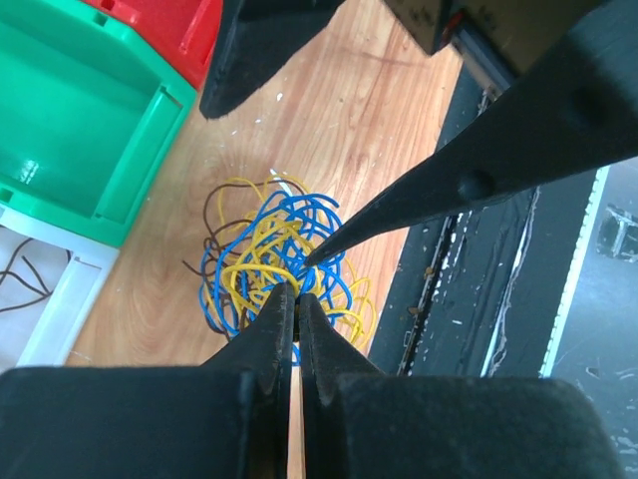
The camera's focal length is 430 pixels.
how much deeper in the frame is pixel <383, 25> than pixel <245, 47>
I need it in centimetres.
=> 22.1 cm
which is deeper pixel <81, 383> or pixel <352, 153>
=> Pixel <352, 153>
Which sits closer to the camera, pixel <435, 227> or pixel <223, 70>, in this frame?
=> Pixel <223, 70>
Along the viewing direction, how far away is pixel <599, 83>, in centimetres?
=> 6.3 cm
